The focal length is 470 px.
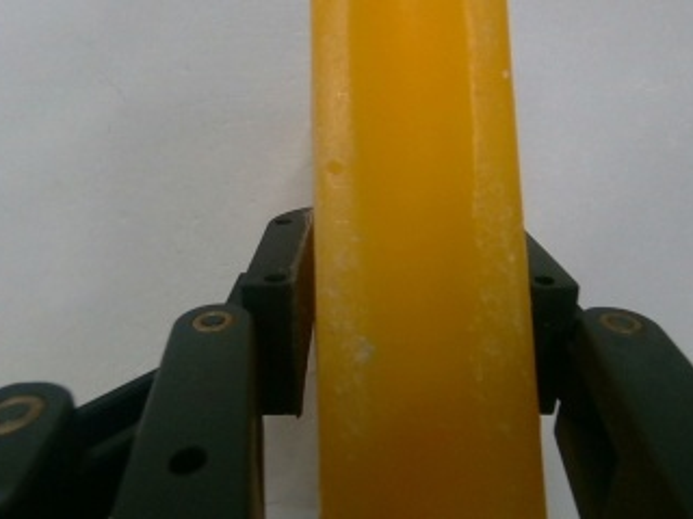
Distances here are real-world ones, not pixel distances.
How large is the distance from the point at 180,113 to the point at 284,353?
87 millimetres

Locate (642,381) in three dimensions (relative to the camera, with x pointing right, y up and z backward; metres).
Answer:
(0.040, -0.017, -0.062)

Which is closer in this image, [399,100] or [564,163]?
[399,100]

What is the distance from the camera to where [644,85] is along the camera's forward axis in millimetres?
143

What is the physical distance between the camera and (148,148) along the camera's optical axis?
132mm

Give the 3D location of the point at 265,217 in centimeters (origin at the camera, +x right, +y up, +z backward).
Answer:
(-2.2, 1.2, -13.1)

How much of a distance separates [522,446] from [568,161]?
0.10m

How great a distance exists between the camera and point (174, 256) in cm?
12.9

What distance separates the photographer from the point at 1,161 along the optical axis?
0.13m

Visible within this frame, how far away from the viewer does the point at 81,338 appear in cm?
12.4

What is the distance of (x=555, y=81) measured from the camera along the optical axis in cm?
14.1

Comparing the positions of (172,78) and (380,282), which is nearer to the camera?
(380,282)

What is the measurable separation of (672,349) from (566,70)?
10.4cm

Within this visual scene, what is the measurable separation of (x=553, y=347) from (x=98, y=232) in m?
0.12

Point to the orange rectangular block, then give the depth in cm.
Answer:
(421,260), 6.2 cm

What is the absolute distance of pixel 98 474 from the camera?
6.5cm

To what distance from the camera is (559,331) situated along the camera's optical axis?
0.08 metres
